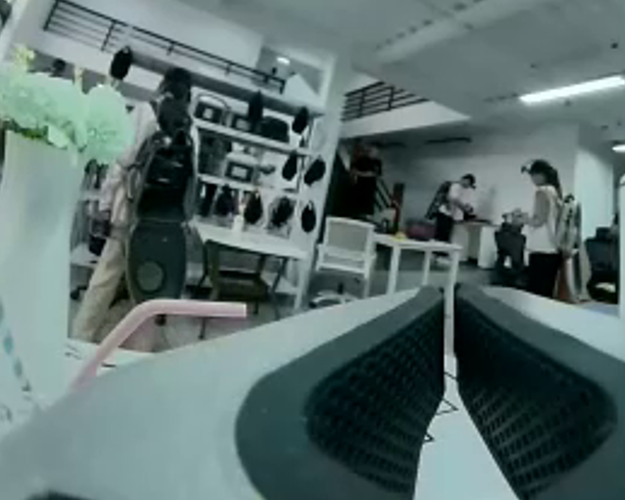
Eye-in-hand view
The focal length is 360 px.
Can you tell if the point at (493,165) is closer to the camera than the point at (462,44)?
No.
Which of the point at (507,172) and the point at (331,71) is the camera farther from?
The point at (507,172).
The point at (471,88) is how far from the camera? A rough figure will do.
4.0 meters.
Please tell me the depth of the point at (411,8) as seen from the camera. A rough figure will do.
2.6 meters.
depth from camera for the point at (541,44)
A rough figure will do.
2.5 meters.
